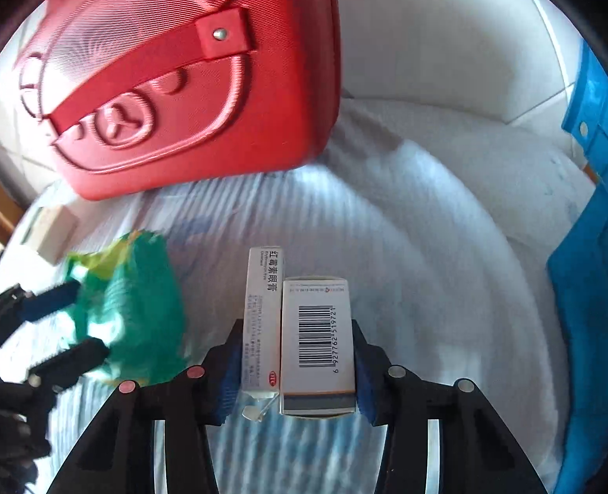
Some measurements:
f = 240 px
Question: Can you tell how far the thin white box @ <261, 319> is from the camera, in centimeters?
Answer: 10.1

Question: Can you tell how far the spot at <461, 88> is from the camera, in centimeters?
Answer: 25.6

Question: Can you tell how far the spot at <359, 395> is from the camera, in centimeters?
Answer: 7.6

Question: Can you tell how far the wider barcode box @ <317, 342> is from the camera, in centimeters?
Answer: 9.3

Question: Can you tell how far the spot at <373, 438> is from the camera, in centimeters?
Answer: 9.3

